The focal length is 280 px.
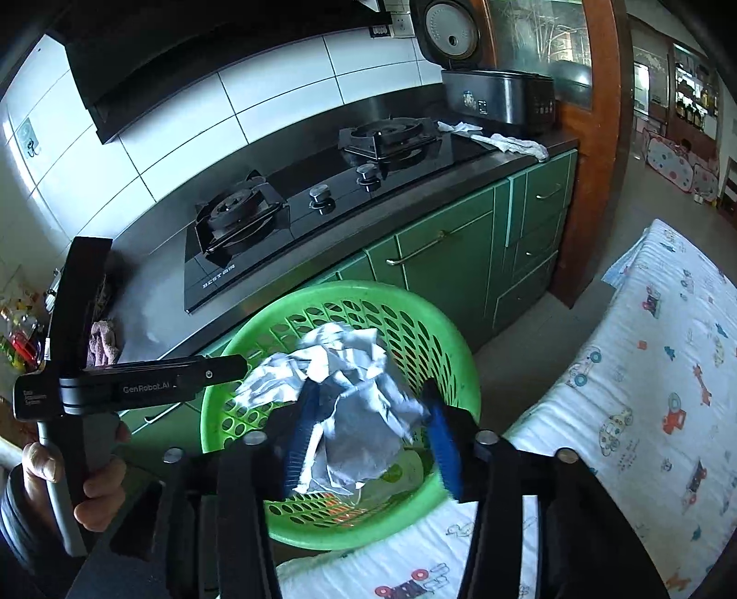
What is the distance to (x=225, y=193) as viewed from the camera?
602 mm

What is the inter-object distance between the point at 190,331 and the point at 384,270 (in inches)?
13.97

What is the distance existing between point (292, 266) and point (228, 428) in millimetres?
252

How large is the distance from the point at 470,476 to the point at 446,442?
0.055 feet

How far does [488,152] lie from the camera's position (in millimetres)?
537

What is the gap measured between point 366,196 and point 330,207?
71 millimetres

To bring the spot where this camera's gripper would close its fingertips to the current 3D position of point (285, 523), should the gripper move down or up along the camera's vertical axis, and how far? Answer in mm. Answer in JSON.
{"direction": "down", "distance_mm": 131}

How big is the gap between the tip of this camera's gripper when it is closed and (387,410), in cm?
1.4

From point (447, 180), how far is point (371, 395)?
48.3 cm

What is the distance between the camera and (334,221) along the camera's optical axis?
1.533 feet

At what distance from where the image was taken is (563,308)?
3.454 feet

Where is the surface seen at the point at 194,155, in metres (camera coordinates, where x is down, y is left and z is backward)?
(-0.452, 0.492, -0.604)

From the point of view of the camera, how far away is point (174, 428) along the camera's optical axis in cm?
47.1

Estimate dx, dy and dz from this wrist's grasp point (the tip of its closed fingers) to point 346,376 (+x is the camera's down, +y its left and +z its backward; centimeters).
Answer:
(-0.7, 1.1, -0.1)

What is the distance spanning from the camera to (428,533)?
15.8 cm

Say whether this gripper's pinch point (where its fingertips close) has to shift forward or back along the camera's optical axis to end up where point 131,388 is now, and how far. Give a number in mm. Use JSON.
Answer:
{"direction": "back", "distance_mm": 26}

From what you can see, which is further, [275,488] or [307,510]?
[307,510]

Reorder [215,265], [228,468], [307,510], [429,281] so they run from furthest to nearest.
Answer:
[429,281], [215,265], [307,510], [228,468]

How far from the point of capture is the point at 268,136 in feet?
2.217

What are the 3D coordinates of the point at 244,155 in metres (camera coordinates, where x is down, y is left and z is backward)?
(-0.460, 0.356, -0.673)

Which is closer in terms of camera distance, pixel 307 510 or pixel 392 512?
pixel 392 512

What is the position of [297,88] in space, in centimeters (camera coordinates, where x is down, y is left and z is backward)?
(-66.6, 20.5, -62.4)

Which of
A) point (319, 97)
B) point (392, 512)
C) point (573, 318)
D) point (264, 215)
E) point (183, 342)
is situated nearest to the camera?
point (392, 512)

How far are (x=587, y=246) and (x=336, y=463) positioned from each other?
1136mm

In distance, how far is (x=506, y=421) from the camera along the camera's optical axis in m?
0.856

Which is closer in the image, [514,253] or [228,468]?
[228,468]

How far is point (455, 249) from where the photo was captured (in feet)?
1.907
